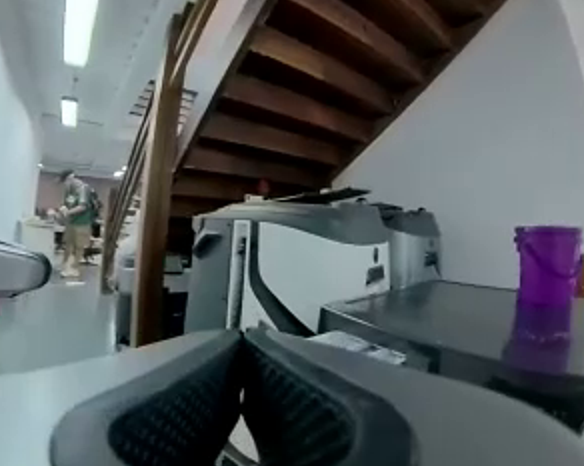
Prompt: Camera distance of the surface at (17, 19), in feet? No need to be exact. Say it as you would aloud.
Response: Five feet

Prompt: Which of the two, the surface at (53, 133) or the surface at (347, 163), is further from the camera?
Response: The surface at (53, 133)

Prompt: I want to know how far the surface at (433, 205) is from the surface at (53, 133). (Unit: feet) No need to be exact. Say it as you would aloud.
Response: Sixteen feet

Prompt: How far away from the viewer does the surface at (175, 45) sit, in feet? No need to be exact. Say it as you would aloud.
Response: Five feet

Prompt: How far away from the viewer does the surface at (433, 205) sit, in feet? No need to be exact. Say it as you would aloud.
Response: Six feet

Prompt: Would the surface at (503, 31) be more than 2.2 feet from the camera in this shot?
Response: Yes

